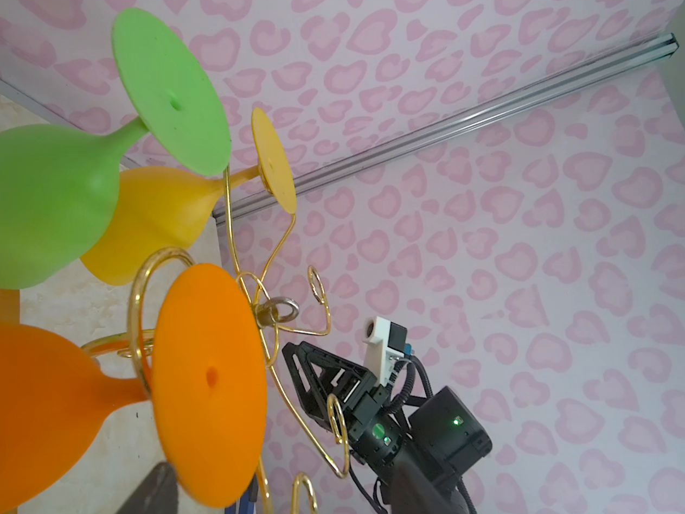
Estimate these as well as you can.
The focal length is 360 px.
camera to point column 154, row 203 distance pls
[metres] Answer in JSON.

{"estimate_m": 0.258}

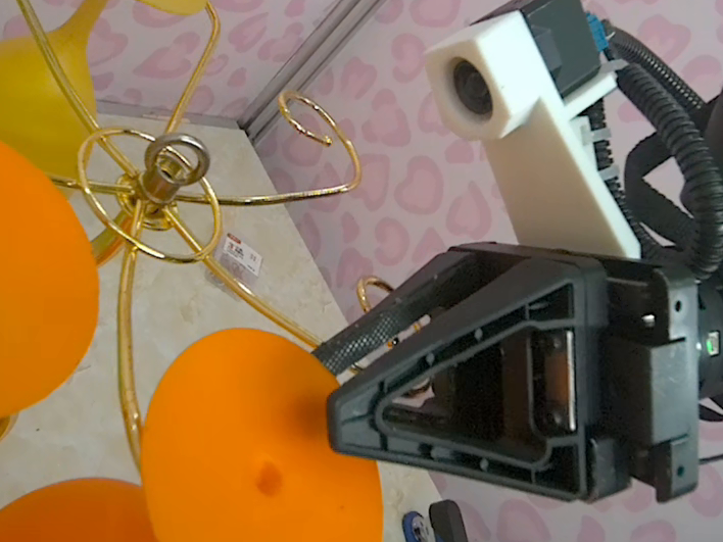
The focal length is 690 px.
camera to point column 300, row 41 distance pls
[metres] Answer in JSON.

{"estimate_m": 0.906}

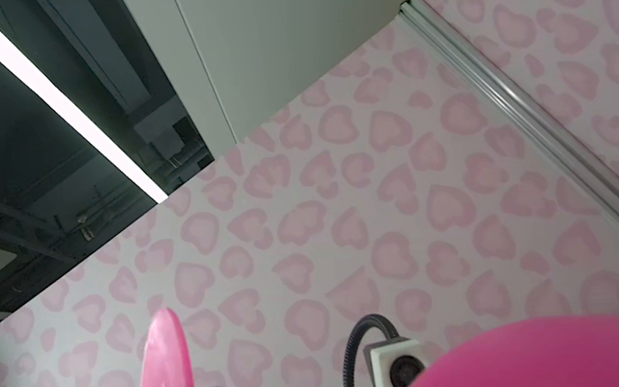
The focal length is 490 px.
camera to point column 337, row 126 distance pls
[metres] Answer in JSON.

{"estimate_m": 0.914}

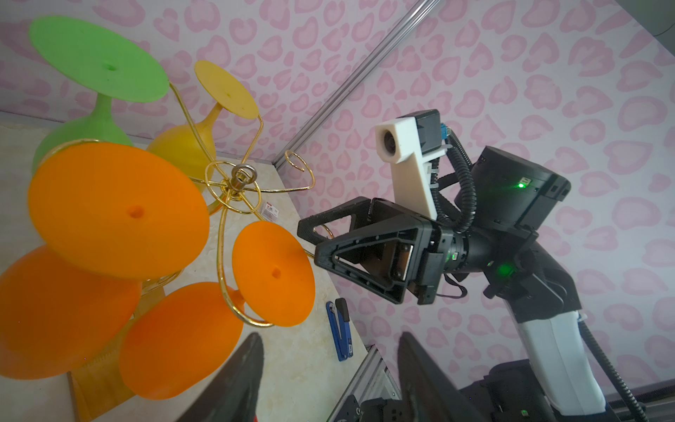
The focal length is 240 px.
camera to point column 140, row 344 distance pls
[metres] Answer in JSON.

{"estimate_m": 0.200}

